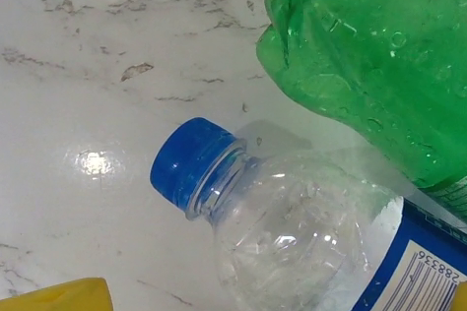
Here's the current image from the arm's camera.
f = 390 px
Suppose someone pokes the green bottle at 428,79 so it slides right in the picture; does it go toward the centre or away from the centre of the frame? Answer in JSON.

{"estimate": "away from the centre"}

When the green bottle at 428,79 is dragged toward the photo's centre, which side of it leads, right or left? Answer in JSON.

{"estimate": "left"}

